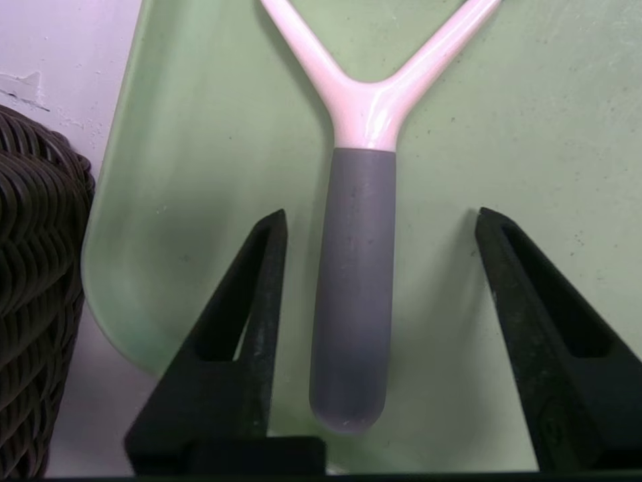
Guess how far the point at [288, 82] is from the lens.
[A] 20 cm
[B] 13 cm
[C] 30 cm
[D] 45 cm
[B] 13 cm
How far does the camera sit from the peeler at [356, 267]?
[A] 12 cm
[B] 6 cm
[A] 12 cm
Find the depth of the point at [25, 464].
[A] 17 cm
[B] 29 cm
[A] 17 cm
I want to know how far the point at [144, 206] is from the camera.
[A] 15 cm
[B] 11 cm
[A] 15 cm
